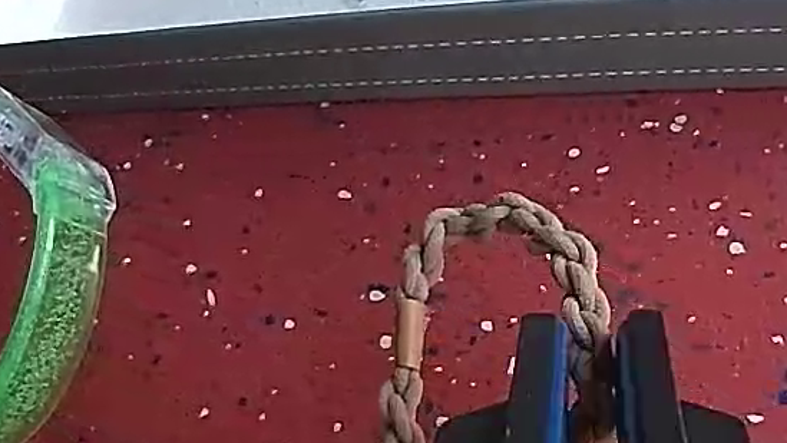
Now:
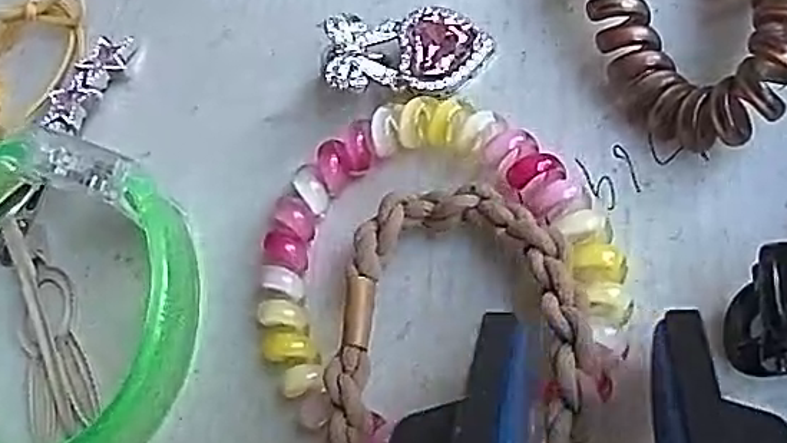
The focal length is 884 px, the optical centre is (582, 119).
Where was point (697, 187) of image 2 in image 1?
out of view
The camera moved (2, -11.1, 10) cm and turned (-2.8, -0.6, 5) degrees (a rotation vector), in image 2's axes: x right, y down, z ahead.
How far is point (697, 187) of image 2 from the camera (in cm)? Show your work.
Match in image 1: out of view, so can't triangulate
Depth by eye ≈ 14.8 cm
